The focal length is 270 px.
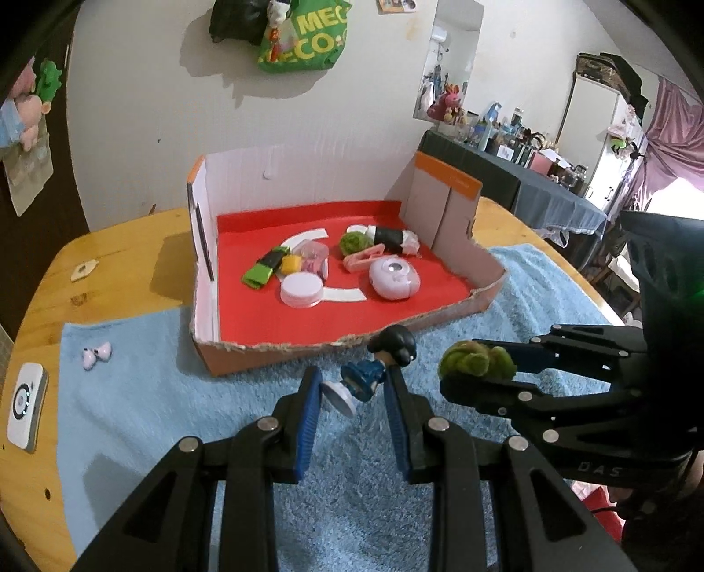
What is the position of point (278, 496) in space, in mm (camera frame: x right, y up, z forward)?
(-44, -114, 127)

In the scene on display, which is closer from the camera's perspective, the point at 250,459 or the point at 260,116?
the point at 250,459

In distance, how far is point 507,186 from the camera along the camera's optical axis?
79.8cm

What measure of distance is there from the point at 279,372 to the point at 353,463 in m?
0.084

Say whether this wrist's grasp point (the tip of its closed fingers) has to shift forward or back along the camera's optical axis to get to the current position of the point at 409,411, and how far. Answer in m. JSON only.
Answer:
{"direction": "back", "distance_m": 0.046}

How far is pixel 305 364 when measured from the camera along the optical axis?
0.198 m

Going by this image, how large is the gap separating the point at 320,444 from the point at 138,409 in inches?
5.47

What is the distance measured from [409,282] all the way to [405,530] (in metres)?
0.201

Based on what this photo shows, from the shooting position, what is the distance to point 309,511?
0.410ft

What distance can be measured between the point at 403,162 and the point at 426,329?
0.231 meters

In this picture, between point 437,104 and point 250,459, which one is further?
point 437,104

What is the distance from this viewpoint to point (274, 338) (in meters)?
0.204

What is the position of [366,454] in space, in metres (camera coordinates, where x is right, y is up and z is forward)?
(0.009, -0.097, 0.156)

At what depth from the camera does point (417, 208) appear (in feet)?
1.157

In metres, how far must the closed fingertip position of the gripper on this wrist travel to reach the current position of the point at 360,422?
0.062

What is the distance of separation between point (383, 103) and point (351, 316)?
125.5 cm

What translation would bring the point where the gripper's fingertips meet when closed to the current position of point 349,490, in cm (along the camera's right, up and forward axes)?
(-0.2, -7.9, 0.8)

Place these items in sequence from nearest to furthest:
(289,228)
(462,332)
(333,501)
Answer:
(333,501)
(462,332)
(289,228)

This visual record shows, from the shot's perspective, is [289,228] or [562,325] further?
[289,228]

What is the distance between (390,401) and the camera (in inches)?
3.93

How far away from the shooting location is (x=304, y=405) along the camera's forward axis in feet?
0.288

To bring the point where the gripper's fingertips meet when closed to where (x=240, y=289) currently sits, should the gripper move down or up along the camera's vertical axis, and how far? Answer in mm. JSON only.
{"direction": "up", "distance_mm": 50}

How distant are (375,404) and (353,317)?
7.8 cm

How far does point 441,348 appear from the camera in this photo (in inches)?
8.95

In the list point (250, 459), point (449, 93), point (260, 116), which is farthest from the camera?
point (449, 93)

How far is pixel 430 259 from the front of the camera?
12.29 inches

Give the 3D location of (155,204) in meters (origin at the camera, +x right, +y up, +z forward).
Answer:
(-0.954, 0.487, 0.978)
